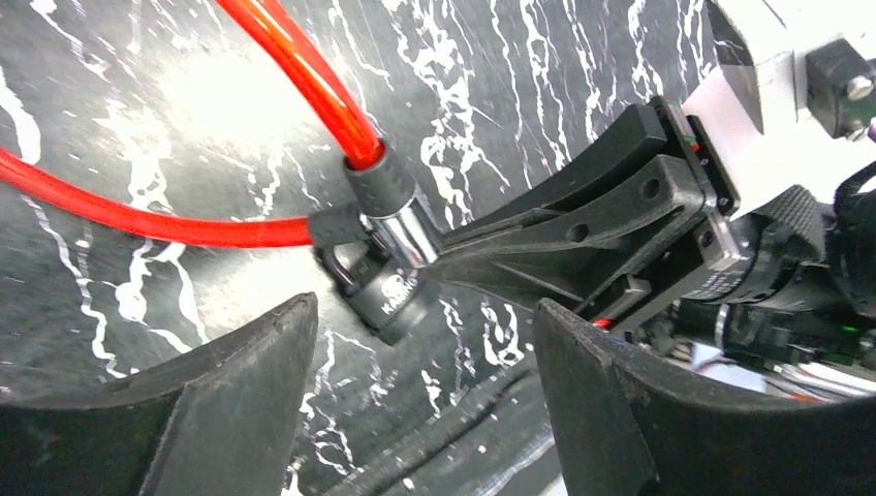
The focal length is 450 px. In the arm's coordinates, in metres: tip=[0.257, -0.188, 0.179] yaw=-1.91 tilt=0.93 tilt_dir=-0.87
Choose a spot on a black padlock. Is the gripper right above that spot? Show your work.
Black padlock: pixel (387, 295)
Going straight down, the gripper lands at: (280, 255)
Gap right in the image ≈ 0.064 m
Gap up in the image ≈ -0.028 m
Image right, in the arm's axes = (cos(yaw), sin(yaw)) = (cos(-1.91), sin(-1.91)) = (-0.333, -0.943)
Image up, in the arm's axes = (-sin(yaw), cos(yaw)) = (0.943, -0.333)
Move = gap right × image right + gap up × image up = 0.064 × (-0.333, -0.943) + (-0.028) × (0.943, -0.333) = (-0.048, -0.051) m
Goal = tip + move = (0.257, -0.188) + (-0.048, -0.051) = (0.209, -0.239) m
Distance to move = √((-0.048)² + (-0.051)²) = 0.070 m
Lined up (within 0.02 m)? 0.070 ≥ 0.02, so no
